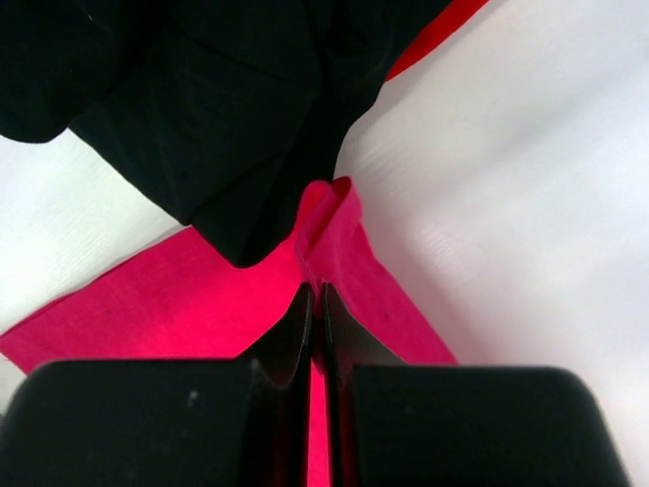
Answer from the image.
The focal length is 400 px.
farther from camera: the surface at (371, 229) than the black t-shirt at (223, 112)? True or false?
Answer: true
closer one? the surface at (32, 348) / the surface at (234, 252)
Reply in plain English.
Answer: The nearer to the camera, of the surface at (32, 348) and the surface at (234, 252), is the surface at (234, 252).
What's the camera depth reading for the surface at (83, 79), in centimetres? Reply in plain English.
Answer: From the lens, the surface at (83, 79) is about 13.7 cm away.
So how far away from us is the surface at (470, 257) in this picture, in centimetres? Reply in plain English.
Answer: Looking through the camera, the surface at (470, 257) is about 24.9 cm away.
